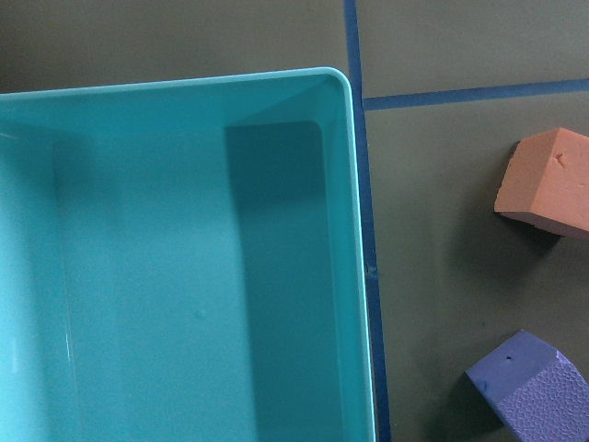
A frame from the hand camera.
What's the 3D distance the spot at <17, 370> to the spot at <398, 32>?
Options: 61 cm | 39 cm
39 cm

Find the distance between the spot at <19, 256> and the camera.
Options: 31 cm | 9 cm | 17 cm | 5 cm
31 cm

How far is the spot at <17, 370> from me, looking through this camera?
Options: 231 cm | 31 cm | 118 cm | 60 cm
31 cm

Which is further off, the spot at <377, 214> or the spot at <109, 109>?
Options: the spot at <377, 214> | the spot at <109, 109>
the spot at <377, 214>

